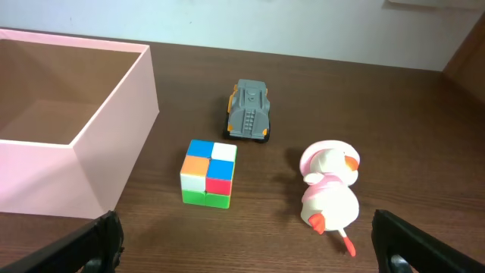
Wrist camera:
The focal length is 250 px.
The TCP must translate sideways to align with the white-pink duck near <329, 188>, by 8.7 cm to the right.
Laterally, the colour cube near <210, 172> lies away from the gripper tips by 3.0 cm to the left.
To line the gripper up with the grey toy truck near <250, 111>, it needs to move 1.1 cm to the right.
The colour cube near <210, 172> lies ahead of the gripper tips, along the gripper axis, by 12.9 cm.
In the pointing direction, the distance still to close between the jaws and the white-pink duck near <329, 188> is 12.6 cm.
